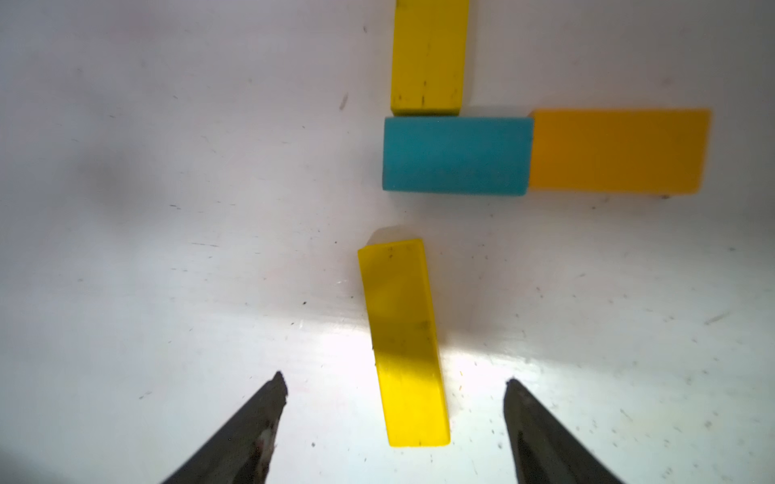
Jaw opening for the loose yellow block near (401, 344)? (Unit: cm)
3.0 cm
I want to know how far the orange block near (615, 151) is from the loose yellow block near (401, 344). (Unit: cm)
11.3 cm
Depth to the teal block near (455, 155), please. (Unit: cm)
11.3 cm
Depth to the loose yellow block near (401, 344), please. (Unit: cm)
12.5 cm
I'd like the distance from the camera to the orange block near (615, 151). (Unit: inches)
4.1 in
